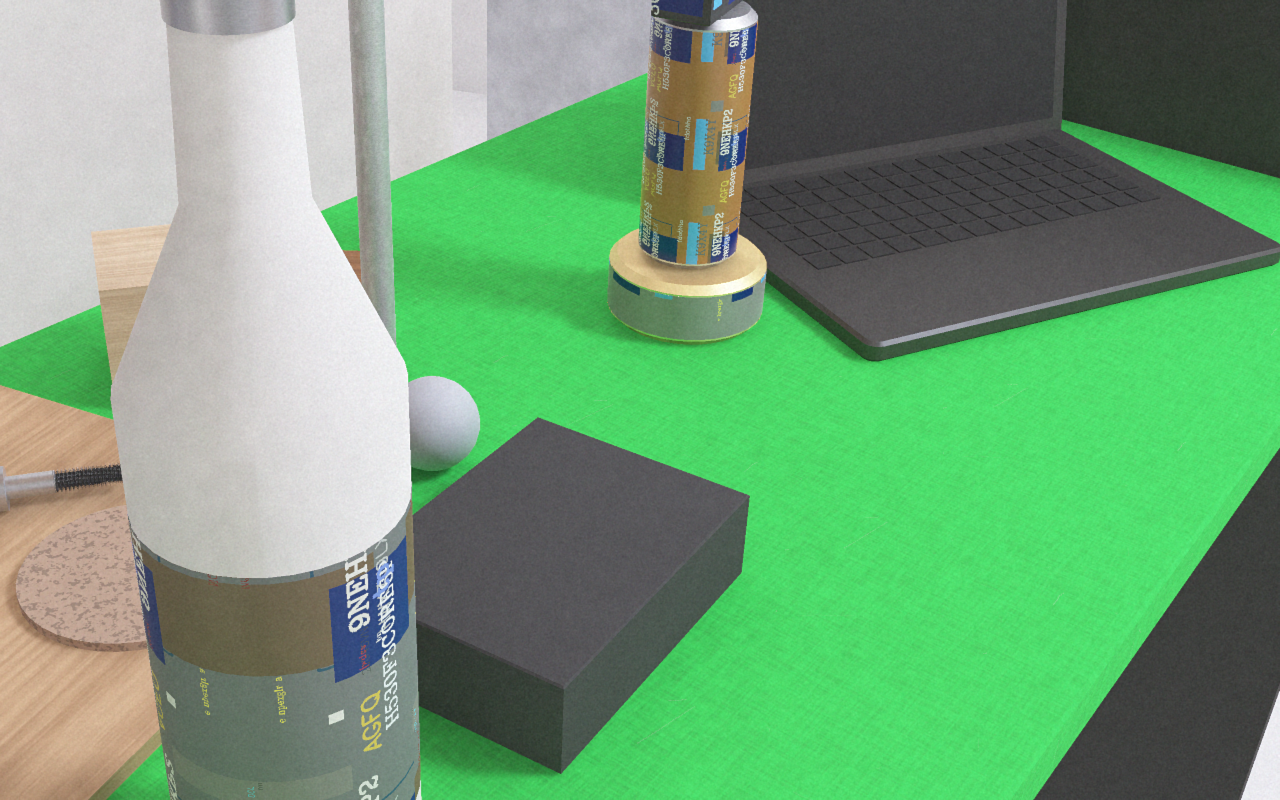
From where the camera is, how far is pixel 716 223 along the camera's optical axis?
2.613ft

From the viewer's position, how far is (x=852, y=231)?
36.01 inches

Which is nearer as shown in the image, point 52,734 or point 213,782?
point 213,782

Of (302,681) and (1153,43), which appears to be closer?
(302,681)

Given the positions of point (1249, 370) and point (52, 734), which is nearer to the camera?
point (52, 734)

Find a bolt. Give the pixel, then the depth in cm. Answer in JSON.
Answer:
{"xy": [53, 482], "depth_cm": 64.6}

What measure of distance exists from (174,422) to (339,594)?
0.211 feet

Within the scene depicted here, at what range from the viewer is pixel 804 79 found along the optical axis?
3.175 feet

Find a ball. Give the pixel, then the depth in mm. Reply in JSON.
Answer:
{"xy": [440, 423], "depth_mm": 675}

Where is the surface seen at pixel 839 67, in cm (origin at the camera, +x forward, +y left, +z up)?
(97.8, -12.7, 21.1)

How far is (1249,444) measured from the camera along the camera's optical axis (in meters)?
0.757

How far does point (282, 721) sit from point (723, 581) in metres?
0.250

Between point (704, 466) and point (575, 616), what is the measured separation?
176mm

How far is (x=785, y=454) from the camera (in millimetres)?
728

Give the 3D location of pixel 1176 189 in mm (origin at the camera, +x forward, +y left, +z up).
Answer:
(1028, -358, 140)

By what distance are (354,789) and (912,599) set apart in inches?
10.98

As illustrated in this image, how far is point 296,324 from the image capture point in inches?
14.69

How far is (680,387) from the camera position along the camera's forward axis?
30.55 inches

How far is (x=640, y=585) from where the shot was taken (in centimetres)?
57.2
